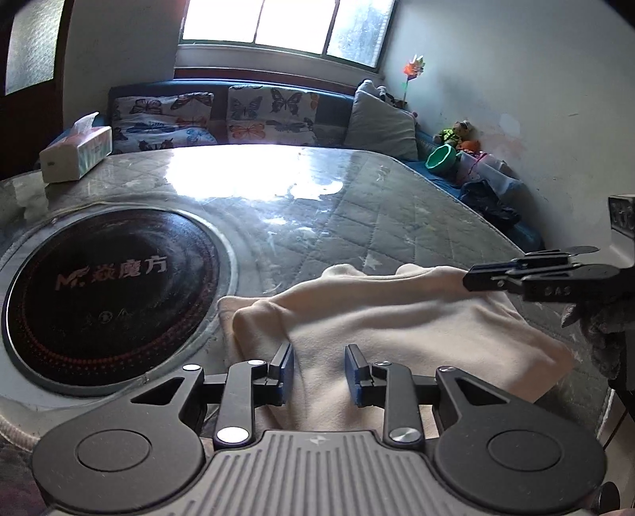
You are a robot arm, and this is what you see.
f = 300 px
Comparing how far the surface at (550, 157) and the surface at (532, 420) are from the camera, the farther is the surface at (550, 157).
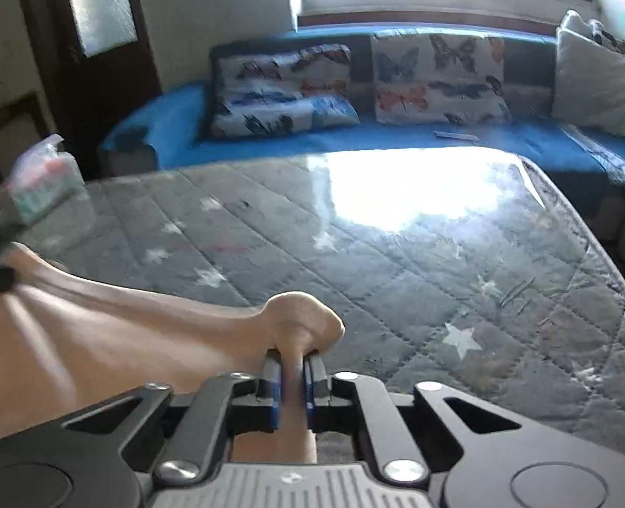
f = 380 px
Comparing how far the surface at (391, 370) and the surface at (249, 255) are from the camera, the farther is the surface at (249, 255).
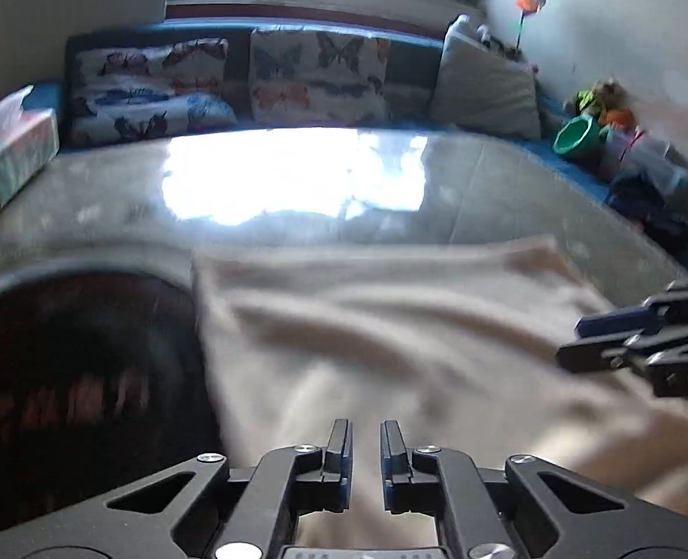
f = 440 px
Comparing how far the surface at (541, 18) and the surface at (331, 534) are from the camera, the farther is the surface at (541, 18).
